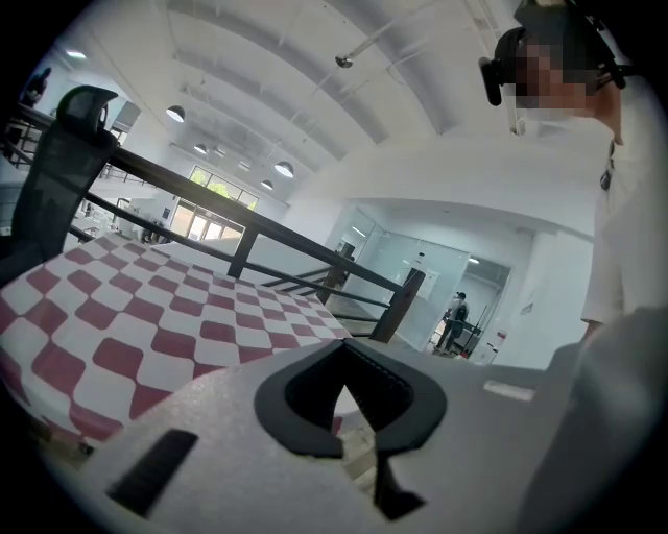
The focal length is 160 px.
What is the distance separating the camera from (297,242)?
82.8 cm

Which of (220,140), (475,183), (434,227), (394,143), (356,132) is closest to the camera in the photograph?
(475,183)

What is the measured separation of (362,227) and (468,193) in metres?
3.483

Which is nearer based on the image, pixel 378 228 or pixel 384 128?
pixel 384 128

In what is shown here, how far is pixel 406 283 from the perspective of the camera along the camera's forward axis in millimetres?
1875

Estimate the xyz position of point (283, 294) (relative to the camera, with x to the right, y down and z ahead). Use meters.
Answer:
(-0.275, 0.150, 0.767)

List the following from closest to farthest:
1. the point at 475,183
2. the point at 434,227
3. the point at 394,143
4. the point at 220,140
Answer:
the point at 475,183 → the point at 394,143 → the point at 434,227 → the point at 220,140

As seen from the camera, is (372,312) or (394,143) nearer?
(394,143)

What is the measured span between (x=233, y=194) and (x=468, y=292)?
9.673 m

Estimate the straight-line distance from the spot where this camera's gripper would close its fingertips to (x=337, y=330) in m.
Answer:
0.625

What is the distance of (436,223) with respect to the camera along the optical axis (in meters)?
3.761

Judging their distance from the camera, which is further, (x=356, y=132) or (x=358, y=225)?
(x=358, y=225)

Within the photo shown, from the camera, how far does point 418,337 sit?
11.208 ft

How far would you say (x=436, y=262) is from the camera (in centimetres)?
369.2

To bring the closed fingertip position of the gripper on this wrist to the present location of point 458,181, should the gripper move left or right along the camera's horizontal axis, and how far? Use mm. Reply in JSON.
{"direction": "right", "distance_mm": 1625}

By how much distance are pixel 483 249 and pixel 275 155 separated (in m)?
7.445

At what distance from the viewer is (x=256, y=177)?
578.8cm

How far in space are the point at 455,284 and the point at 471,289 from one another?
1828 millimetres

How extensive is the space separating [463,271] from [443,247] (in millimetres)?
847

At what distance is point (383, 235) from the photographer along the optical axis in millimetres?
5211

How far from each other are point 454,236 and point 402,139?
262.2cm

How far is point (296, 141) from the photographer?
425.1 centimetres

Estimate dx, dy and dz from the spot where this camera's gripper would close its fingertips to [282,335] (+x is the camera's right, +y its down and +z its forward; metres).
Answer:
(-0.185, 0.171, 0.355)

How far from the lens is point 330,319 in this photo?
0.757m

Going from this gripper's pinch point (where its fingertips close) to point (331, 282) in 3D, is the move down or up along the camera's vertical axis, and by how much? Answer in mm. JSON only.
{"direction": "down", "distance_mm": 275}

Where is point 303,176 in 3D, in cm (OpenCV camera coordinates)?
(-146.1, -373.4, 607.8)

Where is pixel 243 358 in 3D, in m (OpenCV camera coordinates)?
(-0.218, 0.217, 0.304)
